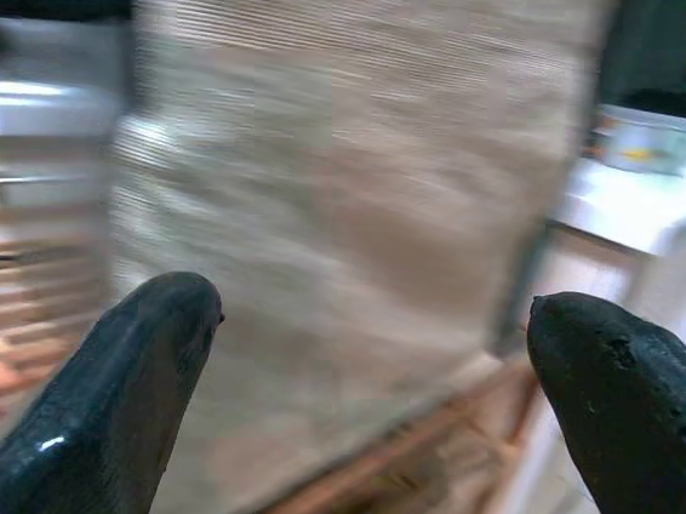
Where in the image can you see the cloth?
[346,178]

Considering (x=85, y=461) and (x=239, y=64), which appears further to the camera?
(x=239, y=64)

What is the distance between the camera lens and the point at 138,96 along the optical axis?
226 millimetres

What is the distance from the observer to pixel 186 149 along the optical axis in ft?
0.809

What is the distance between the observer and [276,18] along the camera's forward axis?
0.250 metres

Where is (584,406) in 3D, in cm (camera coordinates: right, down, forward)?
(4.1, 2.5, 8.4)

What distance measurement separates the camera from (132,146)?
0.762ft

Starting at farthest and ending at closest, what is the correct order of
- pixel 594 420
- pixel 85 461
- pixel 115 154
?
1. pixel 115 154
2. pixel 594 420
3. pixel 85 461

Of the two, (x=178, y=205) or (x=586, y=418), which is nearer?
(x=586, y=418)

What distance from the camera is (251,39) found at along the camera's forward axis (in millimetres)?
245

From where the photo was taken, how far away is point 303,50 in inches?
10.40

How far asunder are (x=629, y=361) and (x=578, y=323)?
0.012 m

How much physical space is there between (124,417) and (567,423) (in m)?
0.074

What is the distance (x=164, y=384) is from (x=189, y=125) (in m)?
0.194

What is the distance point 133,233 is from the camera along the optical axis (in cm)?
24.8

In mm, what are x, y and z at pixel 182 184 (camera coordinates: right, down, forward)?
(-83, -37, 252)

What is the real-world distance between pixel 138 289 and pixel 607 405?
80 millimetres

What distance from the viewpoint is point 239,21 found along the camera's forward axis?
0.783 feet
